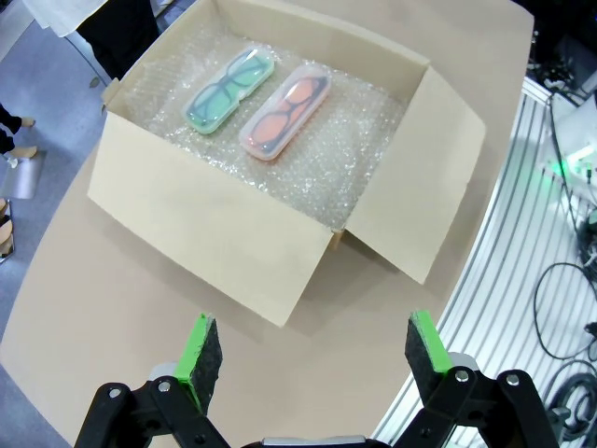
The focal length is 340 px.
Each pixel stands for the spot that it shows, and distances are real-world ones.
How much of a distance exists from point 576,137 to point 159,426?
2.775 ft

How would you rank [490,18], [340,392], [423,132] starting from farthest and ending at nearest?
[490,18] → [340,392] → [423,132]

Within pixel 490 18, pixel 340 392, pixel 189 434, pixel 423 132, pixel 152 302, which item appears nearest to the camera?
pixel 189 434

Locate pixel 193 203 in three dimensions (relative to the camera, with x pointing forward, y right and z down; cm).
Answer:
(37.6, -12.0, -2.9)

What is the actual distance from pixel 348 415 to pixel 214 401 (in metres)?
0.176

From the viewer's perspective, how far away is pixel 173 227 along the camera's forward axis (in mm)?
391

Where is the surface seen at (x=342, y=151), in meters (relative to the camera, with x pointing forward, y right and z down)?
(0.454, 0.061, -0.106)

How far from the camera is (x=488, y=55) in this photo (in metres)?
0.500

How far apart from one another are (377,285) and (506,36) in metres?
0.568

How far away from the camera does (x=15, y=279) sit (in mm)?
1429

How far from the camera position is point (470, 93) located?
480 millimetres

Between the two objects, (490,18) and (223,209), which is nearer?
(223,209)

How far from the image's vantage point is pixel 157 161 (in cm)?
38.0

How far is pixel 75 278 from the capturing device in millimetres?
445

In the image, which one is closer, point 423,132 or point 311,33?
point 423,132

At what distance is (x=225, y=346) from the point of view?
41.5 centimetres

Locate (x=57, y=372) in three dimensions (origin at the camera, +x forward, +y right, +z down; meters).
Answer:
(0.409, -0.385, 0.230)

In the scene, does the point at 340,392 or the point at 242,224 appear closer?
the point at 242,224

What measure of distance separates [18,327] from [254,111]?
1.803 feet

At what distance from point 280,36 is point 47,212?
1.741 meters

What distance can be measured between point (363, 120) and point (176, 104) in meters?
0.284

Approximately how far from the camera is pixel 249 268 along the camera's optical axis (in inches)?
14.64

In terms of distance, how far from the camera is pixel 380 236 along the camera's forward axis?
34.1 centimetres
